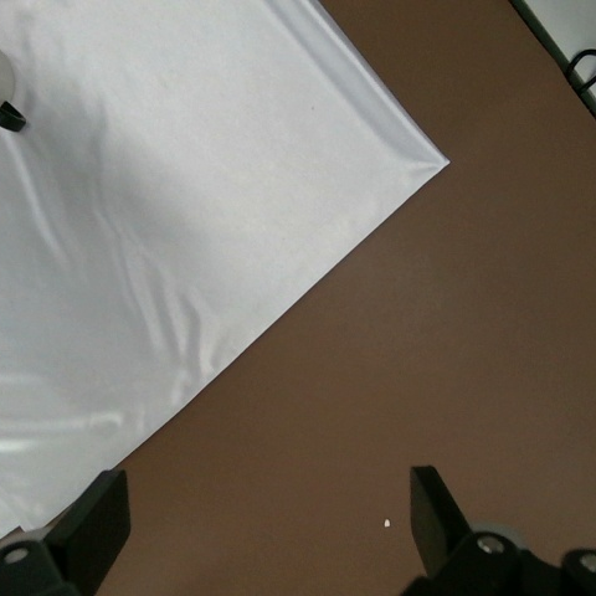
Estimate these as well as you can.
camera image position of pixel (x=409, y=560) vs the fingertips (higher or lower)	lower
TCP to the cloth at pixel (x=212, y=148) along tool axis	400 mm
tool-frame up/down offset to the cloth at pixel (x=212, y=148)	185 mm up
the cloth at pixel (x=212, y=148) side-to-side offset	86 mm left
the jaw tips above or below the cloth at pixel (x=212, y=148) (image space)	below
